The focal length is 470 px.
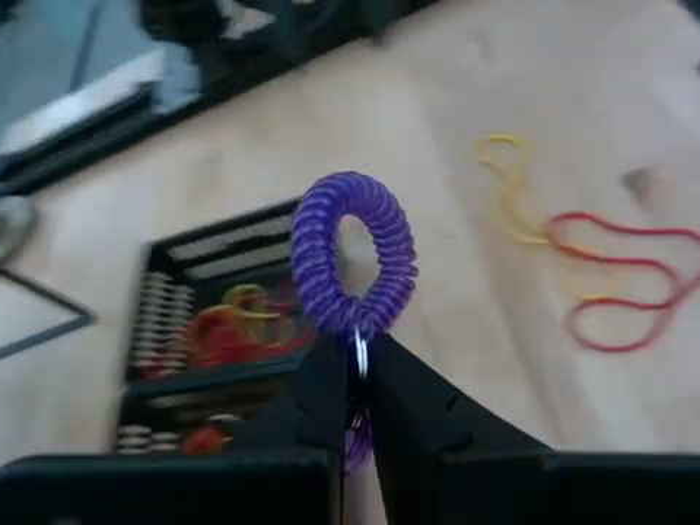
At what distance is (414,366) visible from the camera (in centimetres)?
8.8

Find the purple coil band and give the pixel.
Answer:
(350, 273)

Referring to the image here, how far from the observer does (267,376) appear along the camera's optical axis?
259mm

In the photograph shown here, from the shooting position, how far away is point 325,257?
100mm

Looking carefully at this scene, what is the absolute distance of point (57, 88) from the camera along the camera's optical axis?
8.843ft

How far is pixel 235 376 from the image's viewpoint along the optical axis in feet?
0.863

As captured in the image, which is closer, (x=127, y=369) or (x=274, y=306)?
(x=127, y=369)

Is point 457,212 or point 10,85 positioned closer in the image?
point 457,212

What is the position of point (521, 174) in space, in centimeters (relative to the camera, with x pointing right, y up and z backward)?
(11.5, 5.9, -33.0)

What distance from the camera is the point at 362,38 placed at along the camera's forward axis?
467 millimetres

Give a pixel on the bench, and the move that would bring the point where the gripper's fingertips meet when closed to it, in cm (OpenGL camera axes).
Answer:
[568, 131], offset (14.7, 10.9, -22.5)

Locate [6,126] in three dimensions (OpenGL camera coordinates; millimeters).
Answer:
(-2089, 832, -2680)

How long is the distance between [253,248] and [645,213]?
0.248 metres

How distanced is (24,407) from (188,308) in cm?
18.1

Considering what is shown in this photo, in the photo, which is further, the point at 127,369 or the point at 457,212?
the point at 457,212

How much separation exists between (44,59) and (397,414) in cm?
381.8

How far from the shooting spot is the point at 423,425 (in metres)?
0.066

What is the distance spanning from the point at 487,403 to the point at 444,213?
0.433 feet

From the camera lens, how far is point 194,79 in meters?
0.498
